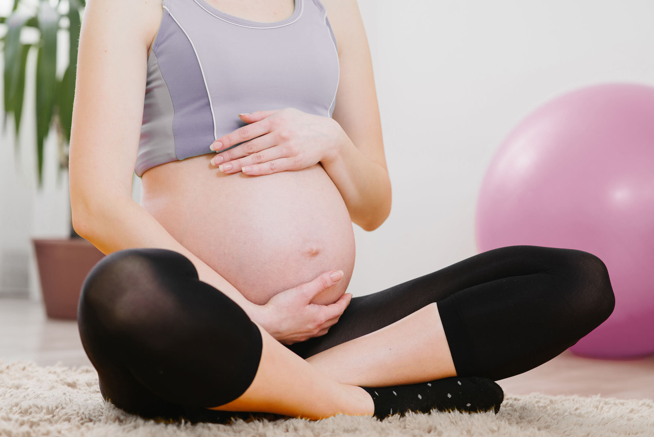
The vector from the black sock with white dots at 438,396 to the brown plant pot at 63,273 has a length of 1.5 m.
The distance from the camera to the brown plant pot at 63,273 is 2.2 m.
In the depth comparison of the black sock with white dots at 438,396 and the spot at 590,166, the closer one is the black sock with white dots at 438,396.
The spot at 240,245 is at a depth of 1.0 m.
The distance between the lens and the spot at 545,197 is 1.6 m.
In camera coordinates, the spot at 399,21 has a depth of 2.4 m.
